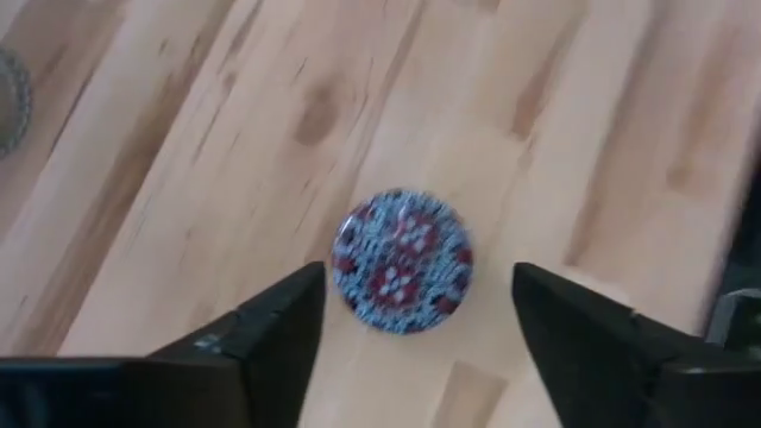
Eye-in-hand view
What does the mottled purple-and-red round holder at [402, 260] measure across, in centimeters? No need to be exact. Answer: 6
